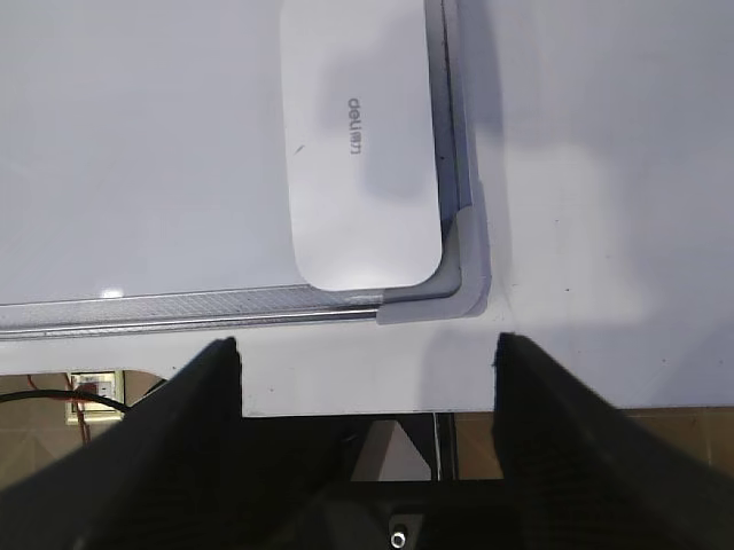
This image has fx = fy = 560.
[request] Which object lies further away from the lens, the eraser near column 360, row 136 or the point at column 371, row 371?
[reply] The point at column 371, row 371.
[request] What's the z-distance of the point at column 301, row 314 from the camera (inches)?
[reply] About 10.4 inches.
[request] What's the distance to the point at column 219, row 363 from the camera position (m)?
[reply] About 0.103 metres.
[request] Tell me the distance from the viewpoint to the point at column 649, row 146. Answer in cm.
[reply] About 25.7 centimetres.
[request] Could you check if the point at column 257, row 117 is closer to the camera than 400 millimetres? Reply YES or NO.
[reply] YES.
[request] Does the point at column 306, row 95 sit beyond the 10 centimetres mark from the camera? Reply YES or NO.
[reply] YES.
